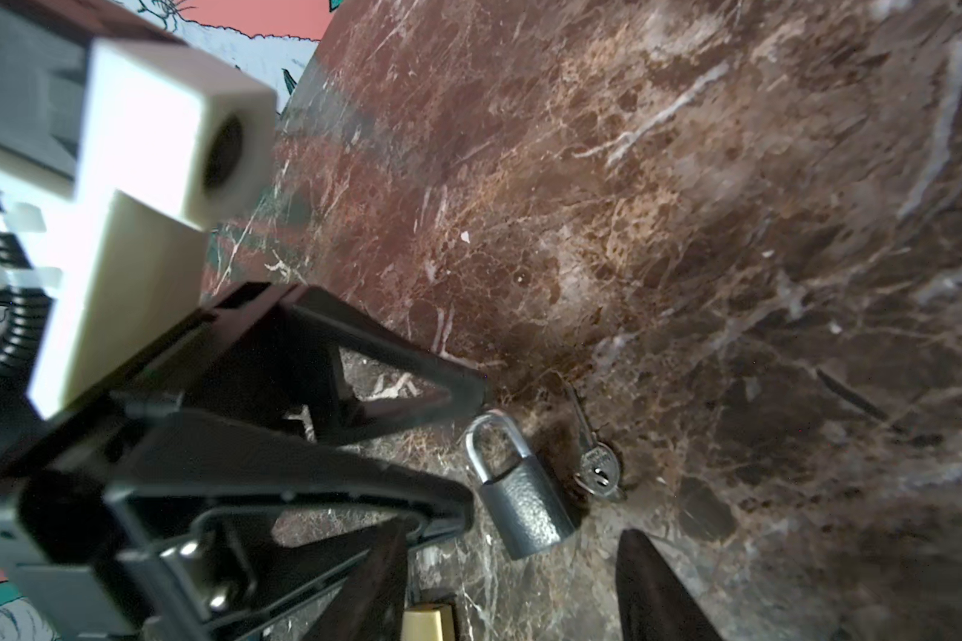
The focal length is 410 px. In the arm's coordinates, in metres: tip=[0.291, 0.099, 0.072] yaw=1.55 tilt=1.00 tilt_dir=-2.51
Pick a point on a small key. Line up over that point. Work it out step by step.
Small key: pixel (599, 478)
Spot straight below the gripper: (626, 516)
Offset right in the image ≈ -0.008 m
Offset up in the image ≈ 0.011 m
Image right, in the arm's axes = (cos(yaw), sin(yaw)) = (cos(1.55), sin(1.55)) = (0.021, 1.000)
Image up, in the arm's axes = (-sin(yaw), cos(yaw)) = (-1.000, 0.021)
Move = offset right × image right + offset up × image up = -0.008 × (0.021, 1.000) + 0.011 × (-1.000, 0.021) = (-0.011, -0.008) m
New position = tip + move = (0.291, 0.099) + (-0.011, -0.008) = (0.280, 0.091) m
Length of the move = √((-0.011)² + (-0.008)²) = 0.014 m
Lined up before moving (within 0.02 m)? 0.014 < 0.02, so yes
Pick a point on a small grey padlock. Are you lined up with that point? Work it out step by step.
Small grey padlock: pixel (534, 516)
Spot straight below the gripper: (626, 516)
Offset right in the image ≈ -0.027 m
Offset up in the image ≈ -0.001 m
Image right, in the arm's axes = (cos(yaw), sin(yaw)) = (cos(1.55), sin(1.55)) = (0.021, 1.000)
Image up, in the arm's axes = (-sin(yaw), cos(yaw)) = (-1.000, 0.021)
Move = offset right × image right + offset up × image up = -0.027 × (0.021, 1.000) + (-0.001) × (-1.000, 0.021) = (0.000, -0.027) m
New position = tip + move = (0.291, 0.099) + (0.000, -0.027) = (0.291, 0.072) m
Length of the move = √(0.000² + (-0.027)²) = 0.027 m
Lined up (within 0.02 m)? 0.027 ≥ 0.02, so no
